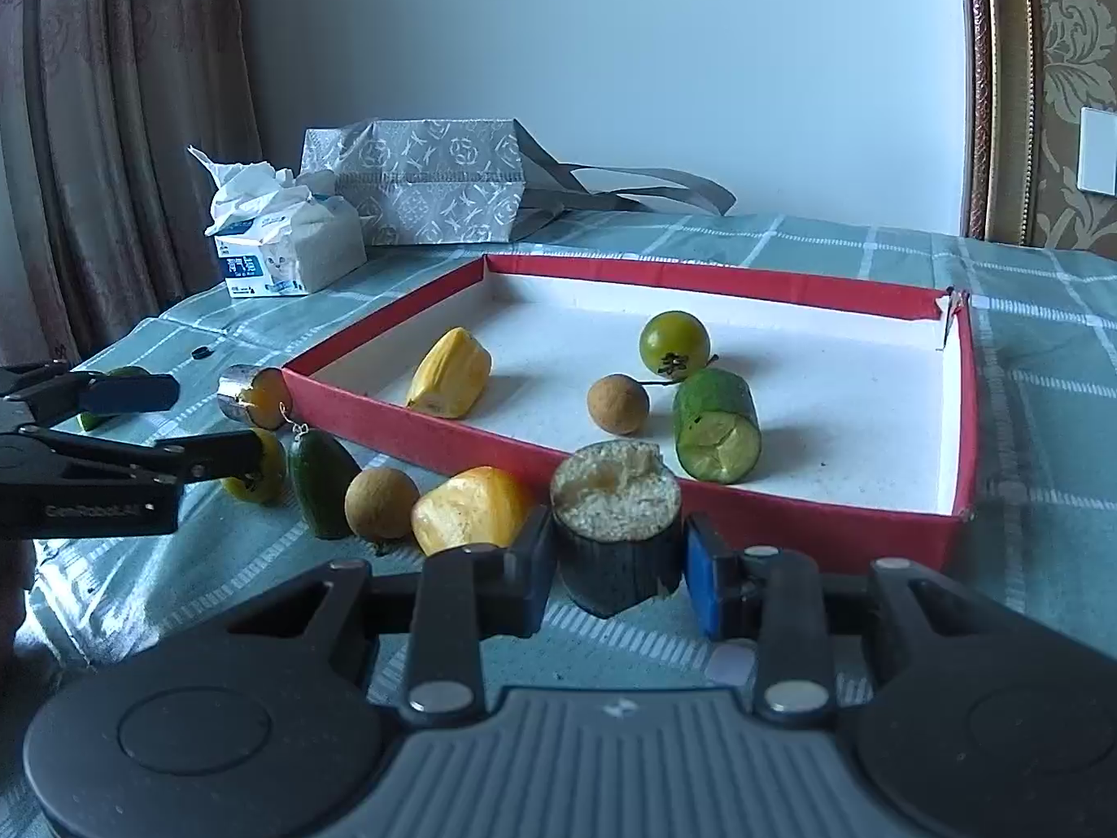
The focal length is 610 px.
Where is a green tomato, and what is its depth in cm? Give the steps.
Location: (675, 342)
Edge pixels: (644, 365), (703, 325)
Span in the image = sqrt((703 - 644)^2 + (365 - 325)^2) = 71 px
Actual span: about 3.5 cm
Depth = focal length * actual span / span in the image = 610 * 3.5 / 71 = 30.1 cm
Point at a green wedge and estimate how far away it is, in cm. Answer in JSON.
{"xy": [320, 473], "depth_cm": 21.6}
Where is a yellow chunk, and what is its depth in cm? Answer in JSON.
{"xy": [470, 509], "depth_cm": 19.9}
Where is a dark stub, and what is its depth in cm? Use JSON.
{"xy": [618, 546], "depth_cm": 11.7}
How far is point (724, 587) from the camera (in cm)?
9.2
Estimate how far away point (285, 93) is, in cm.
97.8
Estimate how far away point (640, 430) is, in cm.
27.0
